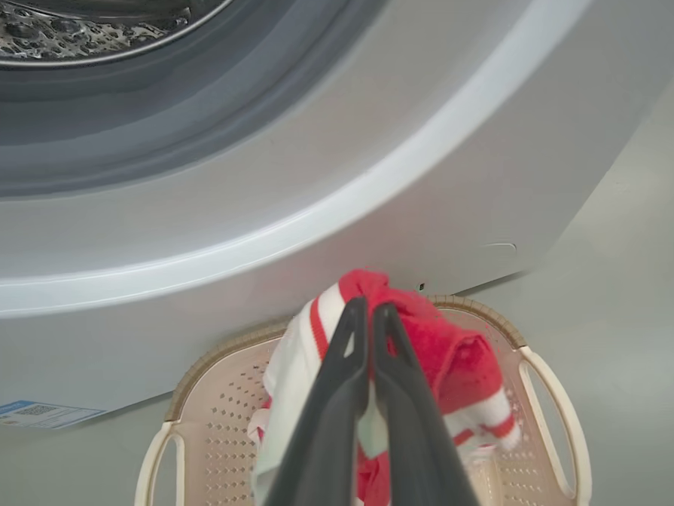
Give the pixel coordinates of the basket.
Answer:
(217,357)

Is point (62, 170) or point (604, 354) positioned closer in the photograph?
point (62, 170)

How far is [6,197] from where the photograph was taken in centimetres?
19.0

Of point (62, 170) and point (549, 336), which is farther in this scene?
point (549, 336)

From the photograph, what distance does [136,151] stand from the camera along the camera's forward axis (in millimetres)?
193

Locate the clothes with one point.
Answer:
(452, 358)

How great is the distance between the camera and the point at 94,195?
0.667ft

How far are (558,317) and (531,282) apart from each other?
5.5 cm

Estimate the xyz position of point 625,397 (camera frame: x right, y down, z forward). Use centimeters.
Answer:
(34.9, 17.4, 40.6)

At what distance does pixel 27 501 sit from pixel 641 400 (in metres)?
0.67

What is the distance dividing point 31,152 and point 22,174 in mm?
16

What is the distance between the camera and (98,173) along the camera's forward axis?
0.20 meters

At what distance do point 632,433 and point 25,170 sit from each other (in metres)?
0.59

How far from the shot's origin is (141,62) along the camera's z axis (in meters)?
0.16

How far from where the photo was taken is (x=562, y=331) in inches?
17.39

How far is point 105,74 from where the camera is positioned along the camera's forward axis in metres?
0.16

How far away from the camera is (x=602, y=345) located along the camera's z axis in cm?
43.4

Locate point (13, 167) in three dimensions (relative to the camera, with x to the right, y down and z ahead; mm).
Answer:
(-151, -40, 179)
